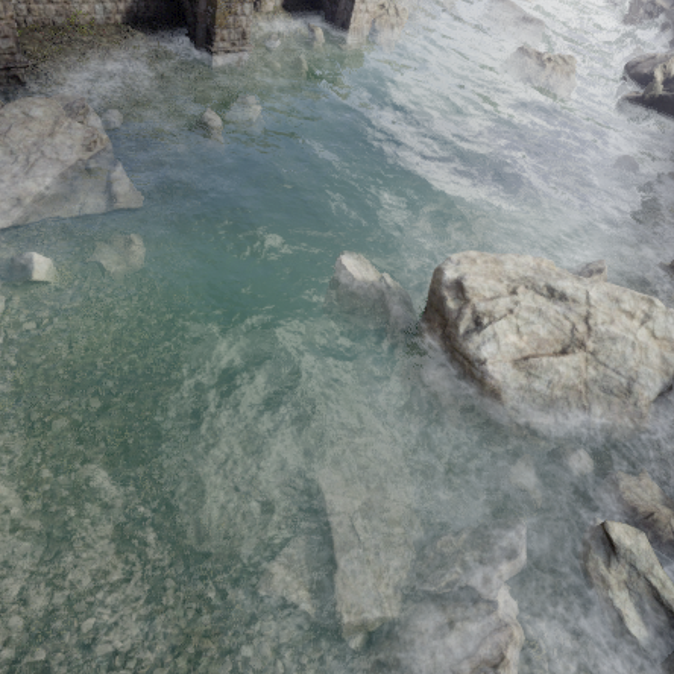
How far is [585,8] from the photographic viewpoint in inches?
2052

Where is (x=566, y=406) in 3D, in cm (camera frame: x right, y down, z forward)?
(557, 163, 1201)

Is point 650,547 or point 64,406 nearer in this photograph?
point 650,547

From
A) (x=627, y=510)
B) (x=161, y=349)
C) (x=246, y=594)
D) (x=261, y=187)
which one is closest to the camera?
(x=246, y=594)

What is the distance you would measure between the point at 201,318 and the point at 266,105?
12101 mm

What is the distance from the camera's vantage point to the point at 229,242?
1523 centimetres

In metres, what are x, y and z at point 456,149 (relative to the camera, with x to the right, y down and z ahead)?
(5.79, -9.21, 23.20)

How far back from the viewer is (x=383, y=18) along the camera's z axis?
1095 inches

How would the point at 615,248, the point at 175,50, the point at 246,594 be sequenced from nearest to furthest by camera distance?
the point at 246,594 → the point at 615,248 → the point at 175,50

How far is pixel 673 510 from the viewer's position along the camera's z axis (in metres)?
10.6

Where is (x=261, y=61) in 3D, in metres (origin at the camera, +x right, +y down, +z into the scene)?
(-3.62, -13.26, 22.39)

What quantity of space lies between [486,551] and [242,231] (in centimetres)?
1132

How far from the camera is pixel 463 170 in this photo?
2219cm

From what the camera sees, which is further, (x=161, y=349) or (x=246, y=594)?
(x=161, y=349)

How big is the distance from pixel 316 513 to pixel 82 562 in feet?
14.6

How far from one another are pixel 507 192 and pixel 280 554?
18375mm

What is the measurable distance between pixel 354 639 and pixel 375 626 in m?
0.46

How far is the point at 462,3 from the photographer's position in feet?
116

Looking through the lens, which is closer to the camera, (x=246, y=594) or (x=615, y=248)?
(x=246, y=594)

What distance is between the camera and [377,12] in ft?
92.0

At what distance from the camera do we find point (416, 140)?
75.0 ft

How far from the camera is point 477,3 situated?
38651mm

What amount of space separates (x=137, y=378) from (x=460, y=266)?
8.28m
